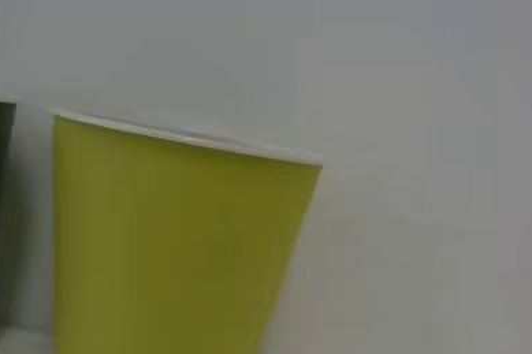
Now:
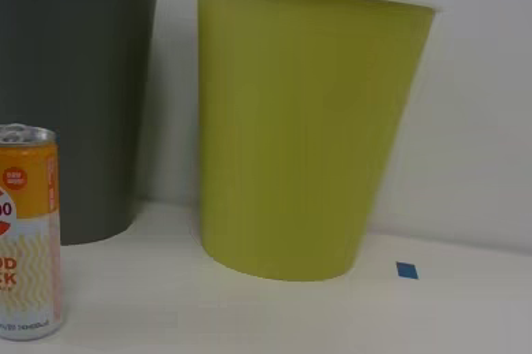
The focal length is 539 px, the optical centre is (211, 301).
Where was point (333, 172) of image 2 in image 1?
[202, 337]
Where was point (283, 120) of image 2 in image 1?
[142, 277]
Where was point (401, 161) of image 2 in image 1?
[293, 303]
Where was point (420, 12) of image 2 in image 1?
[306, 169]
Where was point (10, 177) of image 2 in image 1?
out of view
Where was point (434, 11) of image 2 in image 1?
[320, 167]
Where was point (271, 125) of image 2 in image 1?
[128, 281]
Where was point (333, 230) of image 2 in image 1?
out of view
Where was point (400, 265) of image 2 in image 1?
out of view
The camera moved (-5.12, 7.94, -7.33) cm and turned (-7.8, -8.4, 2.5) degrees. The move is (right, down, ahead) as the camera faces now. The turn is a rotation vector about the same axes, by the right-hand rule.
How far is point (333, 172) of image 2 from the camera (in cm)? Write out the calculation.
In image 1: (202, 337)
Lens distortion: small
Corrected for the turn = (202, 337) rotated by (7.8, 8.4, -2.5) degrees = (282, 262)
Parallax in y = 262 - 172 = 90 px
Pixels from centre = 262 - 301 = -39 px
Depth = (focal length * move down - pixels from centre * move ahead) / parallax = (539 * 7.94 - (-39) * (-7.33)) / 90 = (4279.66 - 285.87) / 90 = 3993.79 / 90 = 44.4 cm
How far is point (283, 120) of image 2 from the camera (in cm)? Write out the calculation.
In image 1: (142, 277)
Lens distortion: small
Corrected for the turn = (142, 277) rotated by (7.8, 8.4, -2.5) degrees = (218, 204)
Parallax in y = 204 - 120 = 84 px
Pixels from centre = 204 - 301 = -97 px
Depth = (focal length * move down - pixels from centre * move ahead) / parallax = (539 * 7.94 - (-97) * (-7.33)) / 84 = (4279.66 - 711.01) / 84 = 3568.65 / 84 = 42.5 cm
